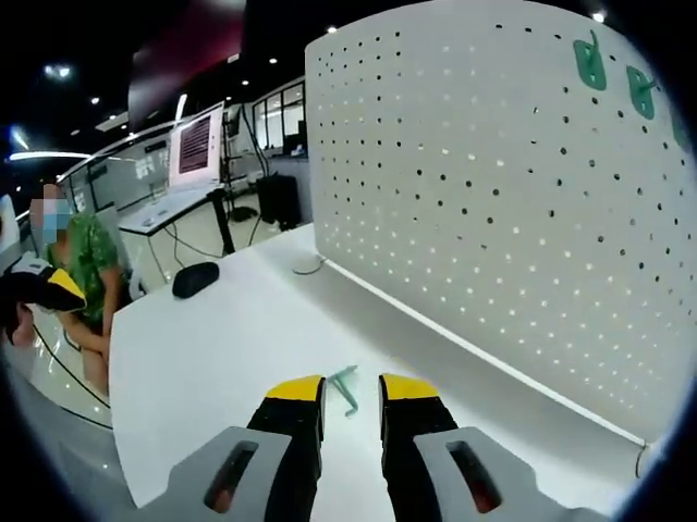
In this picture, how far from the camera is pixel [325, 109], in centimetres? 25.0cm.
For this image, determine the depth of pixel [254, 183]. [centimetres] 389.1cm.
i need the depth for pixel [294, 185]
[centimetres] 230.6cm.
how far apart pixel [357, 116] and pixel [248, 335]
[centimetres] 29.5cm.
